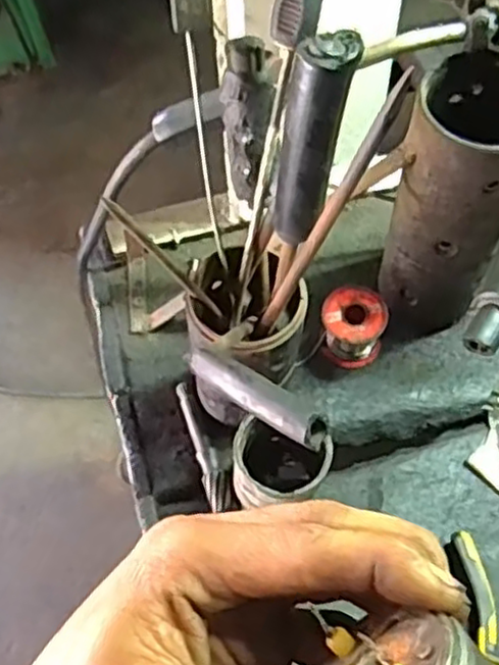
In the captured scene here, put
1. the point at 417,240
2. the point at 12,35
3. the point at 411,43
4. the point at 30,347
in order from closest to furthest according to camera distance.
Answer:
the point at 411,43, the point at 417,240, the point at 30,347, the point at 12,35

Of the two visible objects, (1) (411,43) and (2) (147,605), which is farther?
(1) (411,43)

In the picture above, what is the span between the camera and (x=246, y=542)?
0.727 feet

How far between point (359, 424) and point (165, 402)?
0.170 m

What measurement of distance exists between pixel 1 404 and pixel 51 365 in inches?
7.43

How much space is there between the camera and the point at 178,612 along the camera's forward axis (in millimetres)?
222

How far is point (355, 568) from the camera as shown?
208 mm

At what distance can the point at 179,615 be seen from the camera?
223 millimetres

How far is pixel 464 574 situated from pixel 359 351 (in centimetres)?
20.6

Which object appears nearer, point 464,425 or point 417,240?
point 417,240

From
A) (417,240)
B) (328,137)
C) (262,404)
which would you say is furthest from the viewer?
(417,240)

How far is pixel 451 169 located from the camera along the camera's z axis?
1.609 feet

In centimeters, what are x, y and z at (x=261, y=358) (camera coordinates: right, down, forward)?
(0.8, 1.8, 48.7)

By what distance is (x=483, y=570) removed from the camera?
55.0cm

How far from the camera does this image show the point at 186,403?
24.46 inches

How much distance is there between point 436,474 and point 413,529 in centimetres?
39.8

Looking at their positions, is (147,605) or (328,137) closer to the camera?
(147,605)

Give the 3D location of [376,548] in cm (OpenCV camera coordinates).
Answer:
(3.7, 6.3, 20.8)

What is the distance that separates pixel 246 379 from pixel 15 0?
188.0 cm

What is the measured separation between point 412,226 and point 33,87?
1.823 m

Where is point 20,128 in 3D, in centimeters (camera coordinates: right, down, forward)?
(-66.7, -59.6, 215.9)

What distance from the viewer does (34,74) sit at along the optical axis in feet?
6.811

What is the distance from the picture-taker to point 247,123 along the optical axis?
16.65 inches
